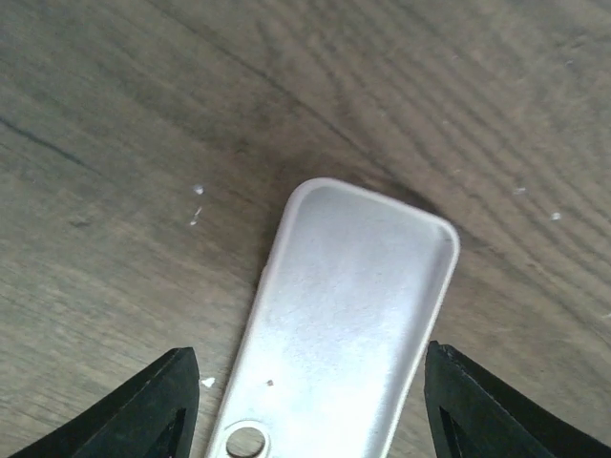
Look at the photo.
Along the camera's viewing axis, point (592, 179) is 7.3 in out.
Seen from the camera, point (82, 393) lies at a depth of 5.7 in.
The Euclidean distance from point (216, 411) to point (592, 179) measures 8.3 in.
